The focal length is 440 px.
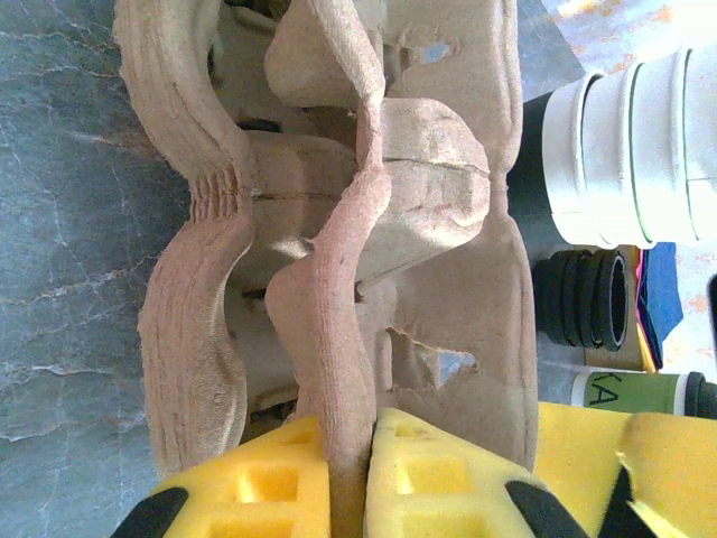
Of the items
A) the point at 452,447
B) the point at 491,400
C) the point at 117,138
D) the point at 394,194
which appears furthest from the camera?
the point at 117,138

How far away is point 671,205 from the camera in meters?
0.175

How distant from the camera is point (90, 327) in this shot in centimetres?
15.1

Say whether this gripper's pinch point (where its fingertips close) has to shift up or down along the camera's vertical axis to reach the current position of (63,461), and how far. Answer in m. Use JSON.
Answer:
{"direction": "down", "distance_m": 0.029}

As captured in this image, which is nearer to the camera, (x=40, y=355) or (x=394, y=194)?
(x=394, y=194)

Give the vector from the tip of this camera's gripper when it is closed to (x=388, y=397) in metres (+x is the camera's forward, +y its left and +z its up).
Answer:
(0.047, -0.010, -0.006)

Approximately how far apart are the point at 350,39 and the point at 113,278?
0.123 metres

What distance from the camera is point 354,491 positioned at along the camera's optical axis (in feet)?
0.236

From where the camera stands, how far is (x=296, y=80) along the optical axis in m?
0.116

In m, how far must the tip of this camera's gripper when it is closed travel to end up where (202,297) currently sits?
0.050

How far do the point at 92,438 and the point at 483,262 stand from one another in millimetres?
146

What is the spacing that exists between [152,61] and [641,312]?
0.520m

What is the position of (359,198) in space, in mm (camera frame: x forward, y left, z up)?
(82, -1, 13)

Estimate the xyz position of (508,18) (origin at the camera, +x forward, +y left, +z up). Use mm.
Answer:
(148, -52, 85)

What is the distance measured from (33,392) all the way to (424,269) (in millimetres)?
133

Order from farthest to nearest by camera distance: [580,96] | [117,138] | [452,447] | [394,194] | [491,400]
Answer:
[580,96]
[117,138]
[491,400]
[394,194]
[452,447]

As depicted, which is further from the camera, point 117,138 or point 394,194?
point 117,138

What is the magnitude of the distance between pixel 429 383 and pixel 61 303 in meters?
0.125

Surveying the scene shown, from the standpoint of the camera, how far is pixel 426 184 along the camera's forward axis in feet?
0.350

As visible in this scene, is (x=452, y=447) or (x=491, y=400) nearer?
(x=452, y=447)

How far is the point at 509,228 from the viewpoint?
0.455 ft

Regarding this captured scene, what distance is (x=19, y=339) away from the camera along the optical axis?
13.7cm

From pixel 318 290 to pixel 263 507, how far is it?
0.033 m

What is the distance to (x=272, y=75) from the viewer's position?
0.398 ft

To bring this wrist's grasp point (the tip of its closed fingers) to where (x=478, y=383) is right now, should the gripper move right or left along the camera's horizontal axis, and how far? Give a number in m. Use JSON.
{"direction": "right", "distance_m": 0.039}

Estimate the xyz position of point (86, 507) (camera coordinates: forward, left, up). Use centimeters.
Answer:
(14.9, 9.1, -8.1)

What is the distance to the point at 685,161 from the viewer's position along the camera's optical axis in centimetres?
16.5
